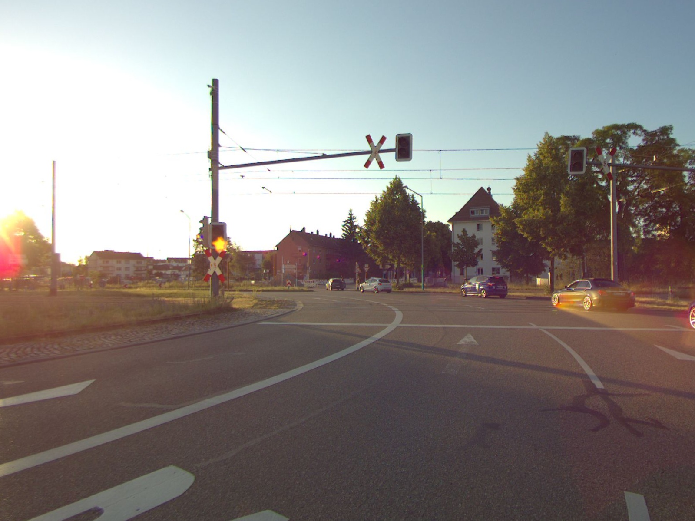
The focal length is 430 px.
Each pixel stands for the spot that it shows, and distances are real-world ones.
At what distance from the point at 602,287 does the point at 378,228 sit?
30.4 m

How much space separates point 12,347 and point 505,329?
10170 mm

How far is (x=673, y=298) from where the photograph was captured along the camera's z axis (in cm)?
2309

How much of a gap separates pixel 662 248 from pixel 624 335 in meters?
38.8

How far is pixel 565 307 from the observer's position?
17720 millimetres

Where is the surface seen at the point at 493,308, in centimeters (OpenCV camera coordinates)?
(592, 185, 1691)

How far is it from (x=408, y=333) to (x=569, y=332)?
4.10 m

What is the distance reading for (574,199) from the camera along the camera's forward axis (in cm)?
2891

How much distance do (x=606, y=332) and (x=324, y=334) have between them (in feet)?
22.6

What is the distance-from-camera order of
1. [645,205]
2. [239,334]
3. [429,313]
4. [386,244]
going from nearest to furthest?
[239,334]
[429,313]
[645,205]
[386,244]

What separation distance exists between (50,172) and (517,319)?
31.0m

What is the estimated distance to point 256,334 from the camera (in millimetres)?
9744

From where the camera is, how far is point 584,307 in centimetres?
1761

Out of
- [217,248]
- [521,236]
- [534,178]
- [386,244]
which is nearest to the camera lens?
[217,248]

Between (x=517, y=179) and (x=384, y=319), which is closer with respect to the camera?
(x=384, y=319)

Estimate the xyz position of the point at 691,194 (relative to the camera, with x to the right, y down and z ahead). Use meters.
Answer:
(31.09, -5.71, 36.72)

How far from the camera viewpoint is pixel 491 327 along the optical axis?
434 inches

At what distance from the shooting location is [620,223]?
30.5 m

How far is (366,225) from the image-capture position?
47.7 m

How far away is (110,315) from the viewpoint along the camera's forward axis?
11.2 m

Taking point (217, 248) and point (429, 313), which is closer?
point (429, 313)

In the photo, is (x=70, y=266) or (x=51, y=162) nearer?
(x=51, y=162)

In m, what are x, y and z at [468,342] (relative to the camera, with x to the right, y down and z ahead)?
(2.51, 1.63, 8.67)
